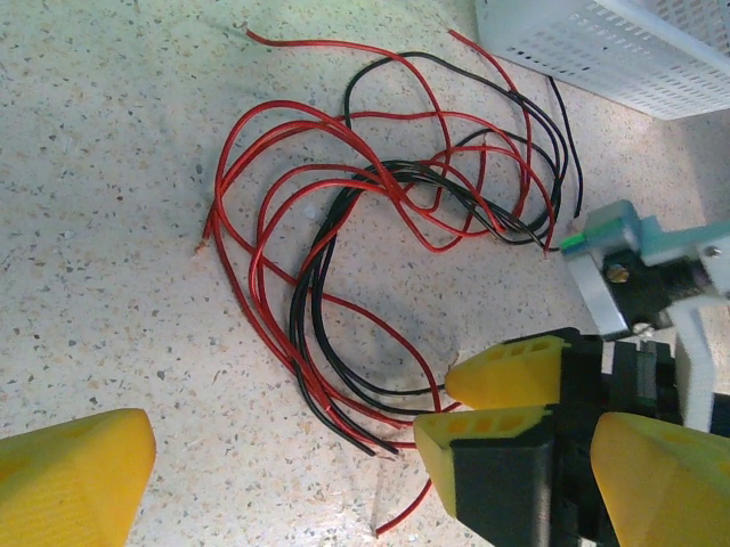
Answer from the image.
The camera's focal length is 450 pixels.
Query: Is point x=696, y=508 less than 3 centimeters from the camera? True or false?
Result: false
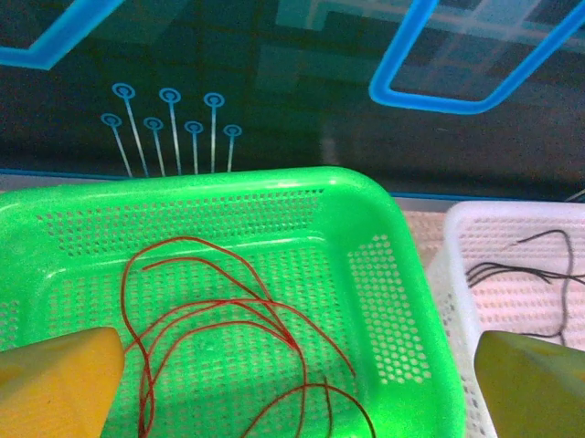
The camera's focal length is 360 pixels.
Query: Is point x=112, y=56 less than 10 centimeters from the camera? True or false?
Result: false
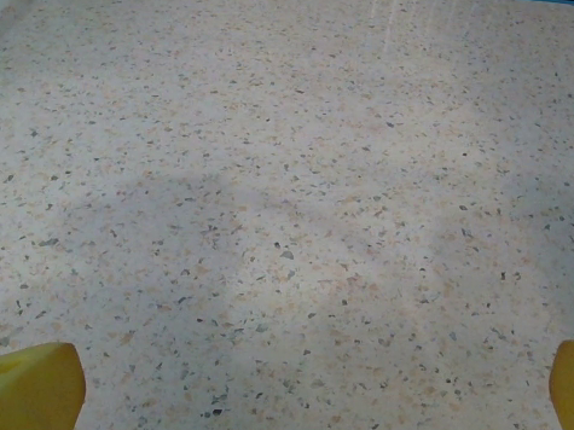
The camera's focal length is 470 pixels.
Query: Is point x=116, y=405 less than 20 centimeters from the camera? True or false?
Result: true
